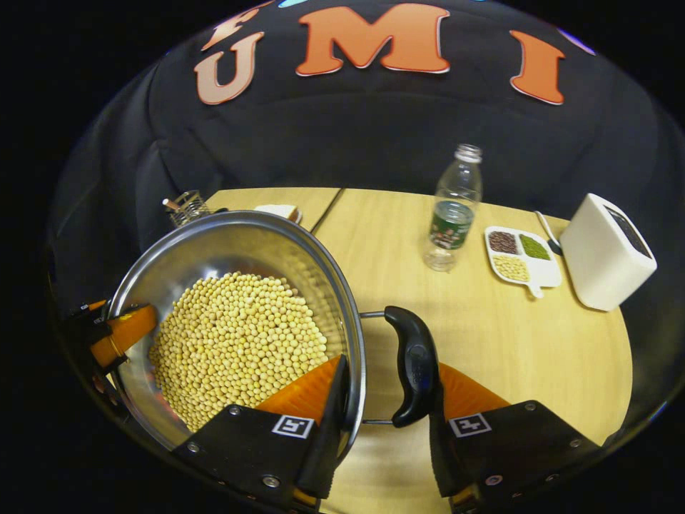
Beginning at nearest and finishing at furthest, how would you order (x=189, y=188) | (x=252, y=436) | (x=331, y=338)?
(x=252, y=436) < (x=331, y=338) < (x=189, y=188)

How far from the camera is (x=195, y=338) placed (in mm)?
178

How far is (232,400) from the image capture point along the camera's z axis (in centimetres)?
13.9

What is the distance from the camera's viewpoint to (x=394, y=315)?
13.2 centimetres

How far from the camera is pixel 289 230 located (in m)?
0.170

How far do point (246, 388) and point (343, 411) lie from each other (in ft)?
0.336

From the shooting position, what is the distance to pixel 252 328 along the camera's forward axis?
183 millimetres

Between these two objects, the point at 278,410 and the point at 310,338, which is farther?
the point at 310,338

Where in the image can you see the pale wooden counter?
[492, 343]

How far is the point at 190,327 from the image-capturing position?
0.610 feet

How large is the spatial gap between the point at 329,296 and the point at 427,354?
2.90 inches

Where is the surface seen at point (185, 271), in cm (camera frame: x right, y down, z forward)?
(-16.9, 1.2, 21.0)

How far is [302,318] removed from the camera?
7.33 inches

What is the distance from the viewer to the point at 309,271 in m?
0.172

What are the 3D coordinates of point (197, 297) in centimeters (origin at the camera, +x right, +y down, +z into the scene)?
(-15.3, 4.2, 20.8)

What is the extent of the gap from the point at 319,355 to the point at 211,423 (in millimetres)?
116

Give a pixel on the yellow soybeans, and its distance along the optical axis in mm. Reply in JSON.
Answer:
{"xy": [234, 343], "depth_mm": 175}

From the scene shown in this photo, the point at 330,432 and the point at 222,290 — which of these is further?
the point at 222,290

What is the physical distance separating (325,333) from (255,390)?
8.0cm
